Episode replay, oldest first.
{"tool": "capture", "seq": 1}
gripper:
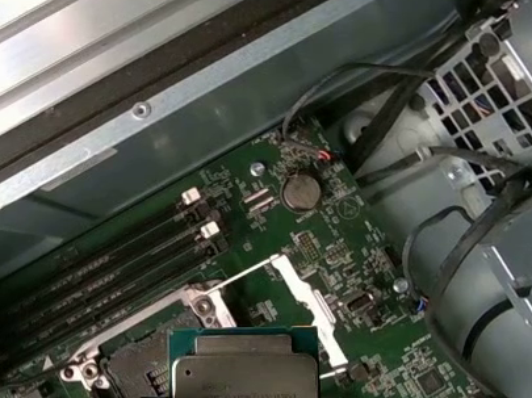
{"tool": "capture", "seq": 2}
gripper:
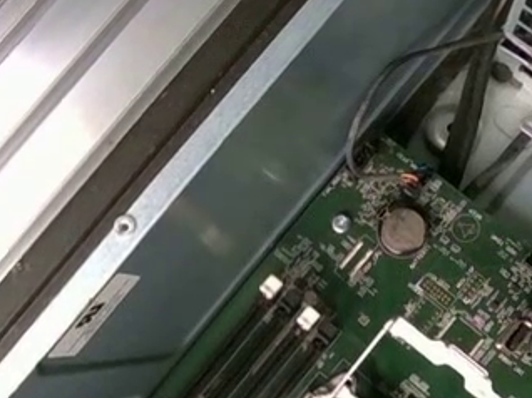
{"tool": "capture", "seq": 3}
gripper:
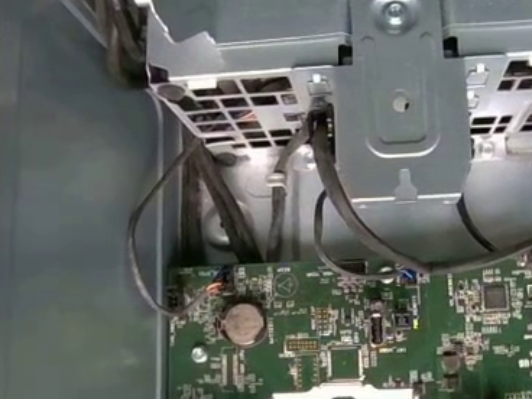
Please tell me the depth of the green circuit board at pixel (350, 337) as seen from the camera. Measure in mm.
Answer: 272 millimetres
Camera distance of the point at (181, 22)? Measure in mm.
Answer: 193 millimetres
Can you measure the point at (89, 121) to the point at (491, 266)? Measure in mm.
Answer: 191 millimetres
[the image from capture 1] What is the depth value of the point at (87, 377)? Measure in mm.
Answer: 268 millimetres
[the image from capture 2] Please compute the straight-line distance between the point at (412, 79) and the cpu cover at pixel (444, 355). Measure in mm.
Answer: 124 millimetres
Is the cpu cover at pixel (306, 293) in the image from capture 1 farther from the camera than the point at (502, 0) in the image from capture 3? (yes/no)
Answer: yes
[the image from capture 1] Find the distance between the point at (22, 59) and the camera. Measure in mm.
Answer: 301 millimetres
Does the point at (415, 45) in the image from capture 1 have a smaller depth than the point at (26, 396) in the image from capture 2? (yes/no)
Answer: no
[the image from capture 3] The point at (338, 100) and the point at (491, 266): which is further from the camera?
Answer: the point at (491, 266)
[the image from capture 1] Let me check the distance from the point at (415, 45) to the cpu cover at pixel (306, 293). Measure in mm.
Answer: 152 millimetres
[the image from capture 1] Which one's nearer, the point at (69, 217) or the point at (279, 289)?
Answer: the point at (69, 217)
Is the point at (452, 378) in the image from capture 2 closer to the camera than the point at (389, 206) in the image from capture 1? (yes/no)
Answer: yes
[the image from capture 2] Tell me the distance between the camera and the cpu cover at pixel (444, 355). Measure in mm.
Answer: 274 millimetres
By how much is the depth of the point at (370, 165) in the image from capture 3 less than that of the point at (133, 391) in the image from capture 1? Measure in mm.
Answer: 68 millimetres
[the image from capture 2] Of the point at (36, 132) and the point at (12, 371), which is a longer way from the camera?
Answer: the point at (36, 132)
